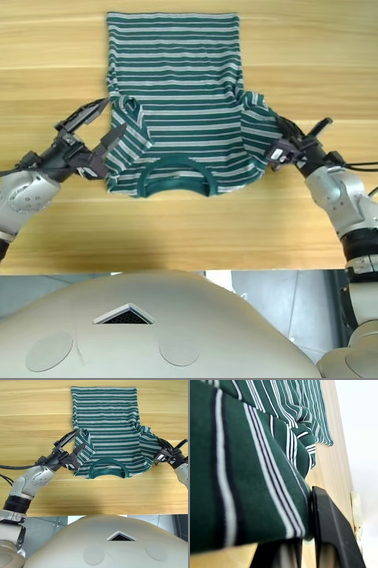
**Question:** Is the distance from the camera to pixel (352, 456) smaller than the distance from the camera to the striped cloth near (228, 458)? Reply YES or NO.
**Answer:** NO

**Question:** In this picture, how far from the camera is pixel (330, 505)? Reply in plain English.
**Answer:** From where the picture was taken, pixel (330, 505) is about 0.065 m away.

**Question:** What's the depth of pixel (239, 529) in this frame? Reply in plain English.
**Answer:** The depth of pixel (239, 529) is 0.063 m.

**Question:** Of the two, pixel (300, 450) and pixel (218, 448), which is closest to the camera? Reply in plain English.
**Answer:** Between pixel (300, 450) and pixel (218, 448), the one more in the foreground is pixel (218, 448).

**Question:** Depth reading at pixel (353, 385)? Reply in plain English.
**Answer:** Looking through the camera, pixel (353, 385) is about 0.513 m away.

